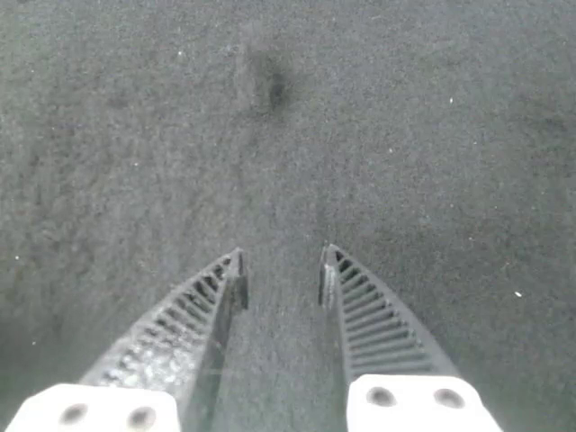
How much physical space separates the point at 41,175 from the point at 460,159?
182 mm

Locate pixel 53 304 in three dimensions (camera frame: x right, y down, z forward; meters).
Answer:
(-0.095, 0.039, 0.171)

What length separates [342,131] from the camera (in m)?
0.175

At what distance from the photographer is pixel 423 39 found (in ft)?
0.593

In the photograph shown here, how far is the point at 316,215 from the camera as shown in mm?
167

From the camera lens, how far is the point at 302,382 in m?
0.152

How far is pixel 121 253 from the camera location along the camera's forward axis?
0.173 m

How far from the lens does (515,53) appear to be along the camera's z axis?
0.570 ft

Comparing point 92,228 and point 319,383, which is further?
point 92,228

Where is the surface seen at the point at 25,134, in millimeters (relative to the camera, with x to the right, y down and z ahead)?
(-121, -36, 193)

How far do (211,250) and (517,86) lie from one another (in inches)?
5.67

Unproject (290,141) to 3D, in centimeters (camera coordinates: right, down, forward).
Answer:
(0.3, -3.0, 17.6)

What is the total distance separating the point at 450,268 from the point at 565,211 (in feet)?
0.160

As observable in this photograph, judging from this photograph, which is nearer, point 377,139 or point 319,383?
point 319,383

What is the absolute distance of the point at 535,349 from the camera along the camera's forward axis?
0.477 feet

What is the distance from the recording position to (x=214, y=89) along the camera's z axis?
0.614ft

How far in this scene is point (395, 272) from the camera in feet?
0.517

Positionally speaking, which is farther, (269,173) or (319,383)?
(269,173)

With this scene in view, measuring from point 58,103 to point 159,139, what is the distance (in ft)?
0.183

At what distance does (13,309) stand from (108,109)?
0.315 ft

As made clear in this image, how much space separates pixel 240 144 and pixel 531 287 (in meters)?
0.127
